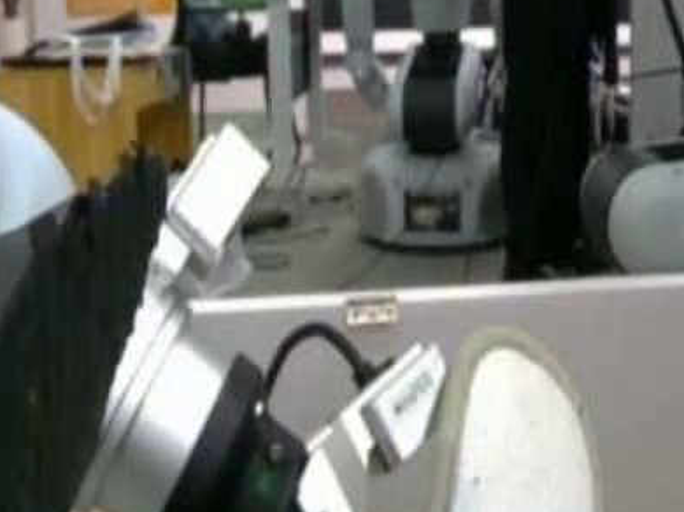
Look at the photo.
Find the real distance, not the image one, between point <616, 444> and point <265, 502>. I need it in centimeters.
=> Best guess: 49.0 centimeters.
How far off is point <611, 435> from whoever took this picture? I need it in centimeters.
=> Depth: 76.8 centimeters.
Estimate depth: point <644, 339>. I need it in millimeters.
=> Roughly 754 millimeters from the viewpoint.
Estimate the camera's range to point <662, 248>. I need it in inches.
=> About 51.9 inches from the camera.
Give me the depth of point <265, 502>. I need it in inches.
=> It's about 14.6 inches away.
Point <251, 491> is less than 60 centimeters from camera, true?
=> Yes
